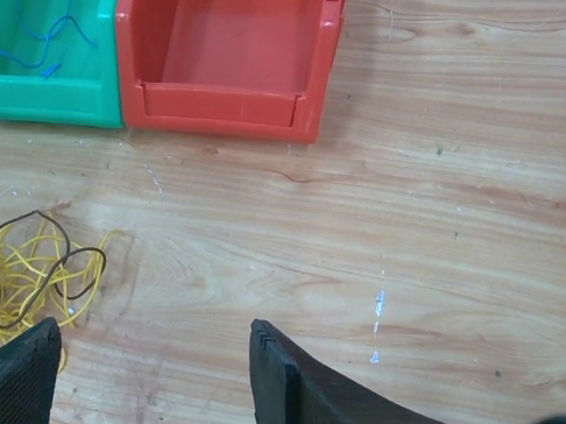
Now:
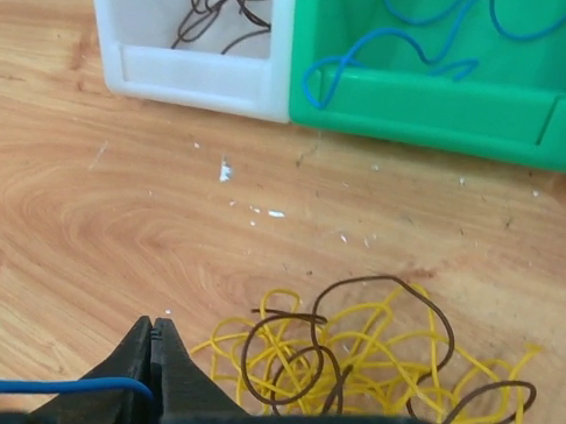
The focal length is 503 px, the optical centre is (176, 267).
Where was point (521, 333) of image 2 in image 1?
[119, 230]
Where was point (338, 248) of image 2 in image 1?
[11, 200]
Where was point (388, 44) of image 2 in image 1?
[28, 54]
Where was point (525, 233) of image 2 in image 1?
[117, 169]
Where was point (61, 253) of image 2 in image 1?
out of view
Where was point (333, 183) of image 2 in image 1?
[4, 156]
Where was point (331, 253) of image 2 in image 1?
[7, 204]
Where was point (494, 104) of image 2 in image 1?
[67, 90]
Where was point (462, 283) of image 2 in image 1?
[86, 207]
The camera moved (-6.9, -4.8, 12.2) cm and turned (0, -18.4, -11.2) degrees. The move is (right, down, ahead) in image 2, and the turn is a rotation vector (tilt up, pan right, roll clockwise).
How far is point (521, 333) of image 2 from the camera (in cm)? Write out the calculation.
In image 1: (119, 230)
Lens distortion: small
With the camera's turn undone = (119, 230) rotated by (0, 18.4, 11.2) degrees = (290, 235)
Disparity in x = 290 - 521 = -231 px
Pixels from centre = 290 - 176 = 114 px
Depth = (focal length × move right - pixels from centre × move ahead) / disparity = (503 × (-6.9) - 114 × 12.2) / (-231) = (-3470.7 - 1390.8) / (-231) = -4861.5 / (-231) = 21.0 cm
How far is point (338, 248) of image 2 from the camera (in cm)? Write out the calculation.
In image 1: (11, 200)
Lens distortion: small
With the camera's turn undone = (11, 200) rotated by (0, 18.4, 11.2) degrees = (192, 189)
Disparity in x = 192 - 338 = -146 px
Pixels from centre = 192 - 176 = 16 px
Depth = (focal length × move right - pixels from centre × move ahead) / disparity = (503 × (-6.9) - 16 × 12.2) / (-146) = (-3470.7 - 195.2) / (-146) = -3665.9 / (-146) = 25.1 cm
